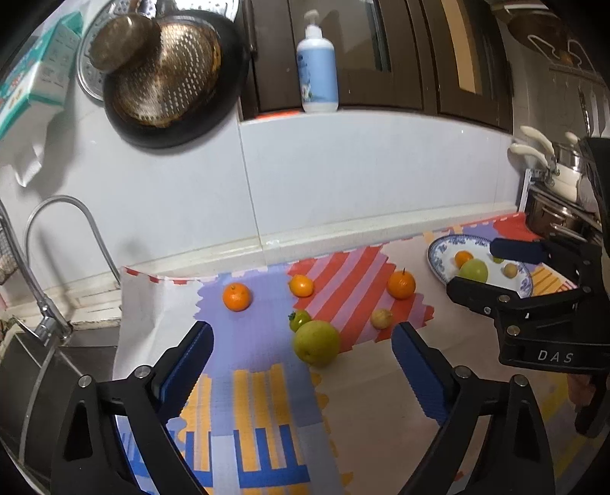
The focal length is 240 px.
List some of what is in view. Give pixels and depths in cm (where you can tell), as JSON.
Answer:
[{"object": "pump bottle", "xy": [317, 69], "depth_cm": 26.2}, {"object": "curved tap", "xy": [37, 289]}, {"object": "small green tomato", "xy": [299, 319]}, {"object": "small yellowish fruit", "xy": [382, 318], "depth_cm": 25.5}, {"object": "large green fruit", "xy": [317, 343], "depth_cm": 21.5}, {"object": "strainer", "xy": [172, 76]}]

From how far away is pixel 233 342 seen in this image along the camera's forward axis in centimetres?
27.4

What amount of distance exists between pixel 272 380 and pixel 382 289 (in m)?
0.200

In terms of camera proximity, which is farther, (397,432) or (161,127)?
(161,127)

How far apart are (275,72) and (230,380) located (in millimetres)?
455

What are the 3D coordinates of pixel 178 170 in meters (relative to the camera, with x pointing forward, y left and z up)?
(0.296, 0.184, 0.132)

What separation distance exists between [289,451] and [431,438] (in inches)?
5.10

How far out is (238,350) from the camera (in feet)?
0.859

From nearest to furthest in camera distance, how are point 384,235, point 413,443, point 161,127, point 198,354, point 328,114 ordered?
point 198,354
point 413,443
point 161,127
point 328,114
point 384,235

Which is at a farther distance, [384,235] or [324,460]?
[384,235]

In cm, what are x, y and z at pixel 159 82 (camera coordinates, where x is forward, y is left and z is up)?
(18.9, 17.9, 22.1)

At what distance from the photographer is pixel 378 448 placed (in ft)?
0.481

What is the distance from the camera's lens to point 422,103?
0.364 metres

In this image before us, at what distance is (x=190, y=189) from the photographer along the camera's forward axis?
316 mm

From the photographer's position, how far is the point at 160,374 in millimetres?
66

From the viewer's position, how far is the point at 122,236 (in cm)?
32.3

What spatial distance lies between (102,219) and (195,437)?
1.218ft

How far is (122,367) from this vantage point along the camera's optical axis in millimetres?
226
